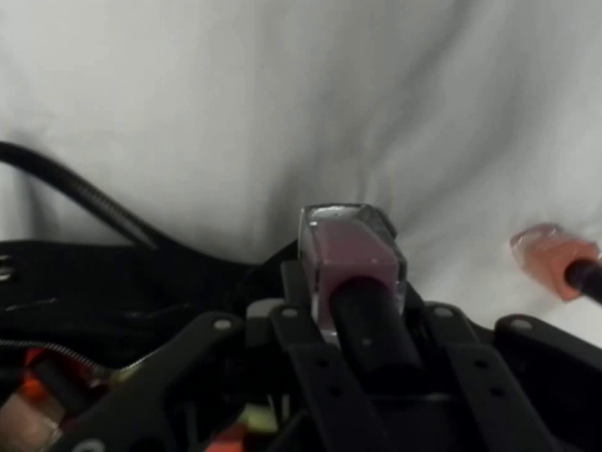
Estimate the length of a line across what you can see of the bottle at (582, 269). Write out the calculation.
Real size: about 3.2 cm
Edge pixels: (561, 298), (599, 248)
Size in the image = sqrt((599 - 561)^2 + (298 - 248)^2) = 63 px
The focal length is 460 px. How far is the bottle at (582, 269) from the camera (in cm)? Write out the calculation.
Depth = focal length * real size / size in the image = 460 * 3.2 / 63 = 23.4 cm
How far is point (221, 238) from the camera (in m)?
0.293
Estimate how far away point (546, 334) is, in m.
0.116
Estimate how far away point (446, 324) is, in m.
0.122
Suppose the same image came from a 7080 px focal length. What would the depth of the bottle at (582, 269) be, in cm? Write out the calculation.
Depth = focal length * real size / size in the image = 7080 * 3.2 / 63 = 359.6 cm
